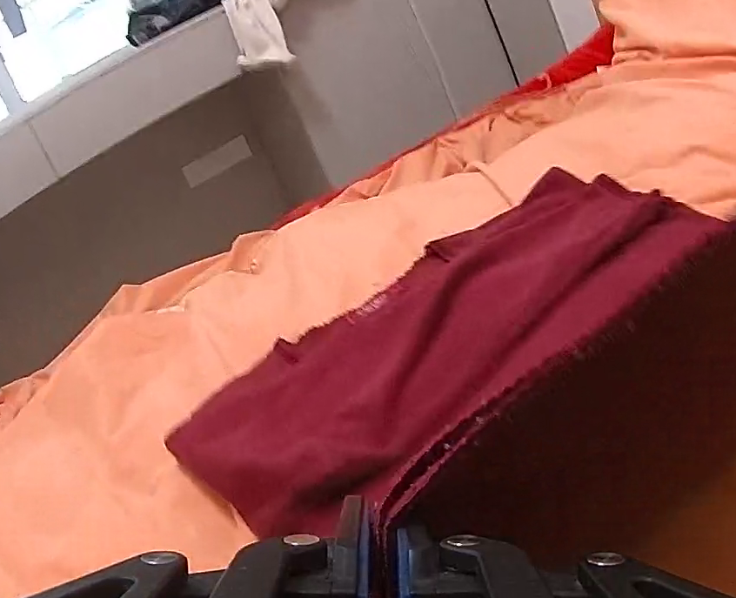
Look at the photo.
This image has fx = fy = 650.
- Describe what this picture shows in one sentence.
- A gripper holds the edge of a dark red piece of fabric over a bed with rumpled orange bedding, with a plain wall and a bright window behind.
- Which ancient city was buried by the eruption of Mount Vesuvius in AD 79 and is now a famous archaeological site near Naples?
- The city was Pompeii.
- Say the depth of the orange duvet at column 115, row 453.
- 1.8 feet
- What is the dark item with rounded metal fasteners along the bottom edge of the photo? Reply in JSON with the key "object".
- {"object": "gripper"}
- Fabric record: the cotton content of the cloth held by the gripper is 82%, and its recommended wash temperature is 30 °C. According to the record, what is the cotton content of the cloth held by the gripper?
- The cotton content of the cloth is 82%.
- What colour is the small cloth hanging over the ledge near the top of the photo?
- The small hanging cloth is white.
